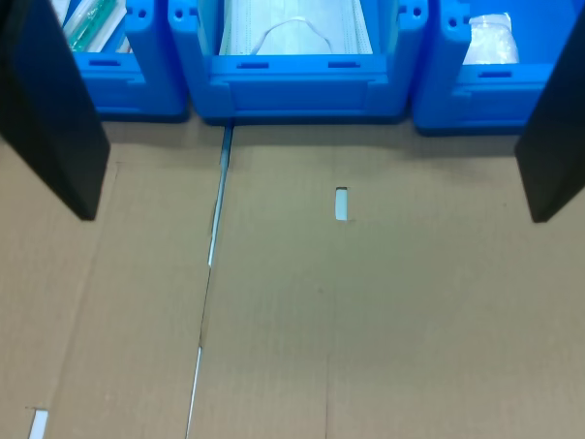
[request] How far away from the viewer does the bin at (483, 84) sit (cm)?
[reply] Around 37.9 cm
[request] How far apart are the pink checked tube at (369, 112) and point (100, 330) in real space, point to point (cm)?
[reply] Not visible
